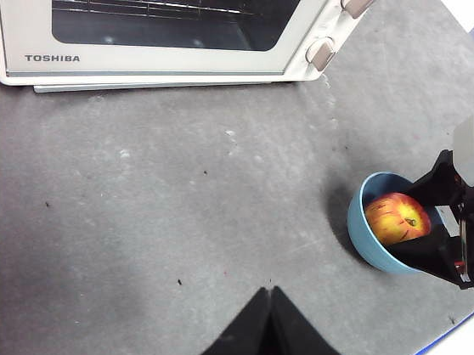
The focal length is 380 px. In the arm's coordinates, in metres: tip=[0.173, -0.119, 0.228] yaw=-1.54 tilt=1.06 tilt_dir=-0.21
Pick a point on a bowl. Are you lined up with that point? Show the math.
Bowl: at (359, 222)
Spot straight below the gripper: below the image
Offset right in the image ≈ 0.171 m
Offset up in the image ≈ 0.180 m
Image right, in the arm's axes = (cos(yaw), sin(yaw)) = (cos(-1.54), sin(-1.54)) = (0.031, -1.000)
Image up, in the arm's axes = (-sin(yaw), cos(yaw)) = (1.000, 0.031)
Move = offset right × image right + offset up × image up = 0.171 × (0.031, -1.000) + 0.180 × (1.000, 0.031) = (0.185, -0.165) m
Target = tip + move = (0.173, -0.119) + (0.185, -0.165) = (0.358, -0.284) m
Distance to move = √(0.185² + (-0.165)²) = 0.248 m
Lined up (within 0.02 m)? 0.248 ≥ 0.02, so no
